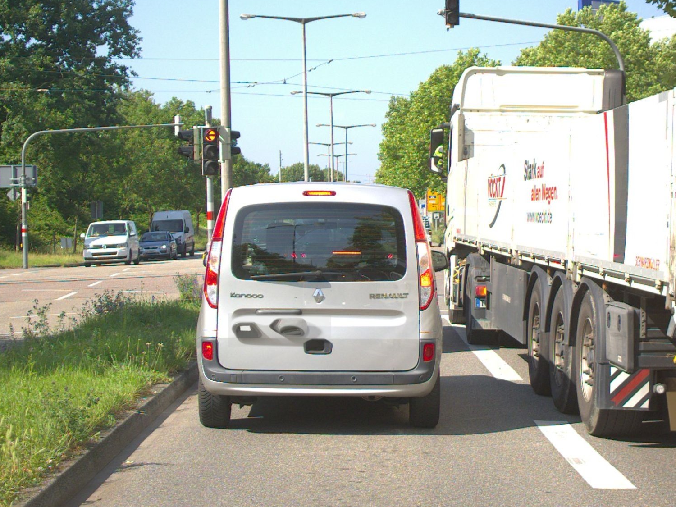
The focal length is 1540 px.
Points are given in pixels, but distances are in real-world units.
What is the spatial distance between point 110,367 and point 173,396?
73 centimetres

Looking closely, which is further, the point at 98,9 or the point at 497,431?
the point at 98,9

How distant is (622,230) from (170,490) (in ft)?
10.8

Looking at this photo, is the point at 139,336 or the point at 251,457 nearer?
the point at 251,457

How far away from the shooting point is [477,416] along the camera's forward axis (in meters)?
12.1

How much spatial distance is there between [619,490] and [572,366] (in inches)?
149

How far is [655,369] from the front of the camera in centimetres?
949

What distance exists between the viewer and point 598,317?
10.9m

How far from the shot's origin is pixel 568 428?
37.5 ft

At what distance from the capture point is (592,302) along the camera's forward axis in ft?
37.2

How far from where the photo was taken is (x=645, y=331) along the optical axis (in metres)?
9.50

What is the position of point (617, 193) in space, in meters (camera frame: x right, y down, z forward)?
(1.79, -0.38, 9.88)

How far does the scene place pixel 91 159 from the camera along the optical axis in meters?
74.7

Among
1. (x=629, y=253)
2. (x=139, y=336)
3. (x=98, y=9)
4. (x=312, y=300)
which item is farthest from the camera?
(x=98, y=9)

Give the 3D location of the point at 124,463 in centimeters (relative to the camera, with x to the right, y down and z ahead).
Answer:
(-135, 132, 974)

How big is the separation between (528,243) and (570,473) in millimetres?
5390

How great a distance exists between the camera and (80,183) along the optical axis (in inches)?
2968

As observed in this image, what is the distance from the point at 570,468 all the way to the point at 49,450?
320 cm

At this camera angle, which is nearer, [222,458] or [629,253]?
[629,253]

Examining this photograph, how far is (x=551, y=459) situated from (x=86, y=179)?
68091 millimetres

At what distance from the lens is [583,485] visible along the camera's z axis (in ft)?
29.5

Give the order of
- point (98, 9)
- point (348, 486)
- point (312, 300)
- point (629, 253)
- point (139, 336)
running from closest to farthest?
point (629, 253) → point (348, 486) → point (312, 300) → point (139, 336) → point (98, 9)

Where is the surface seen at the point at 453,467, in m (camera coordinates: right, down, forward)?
(0.72, 1.32, 9.62)
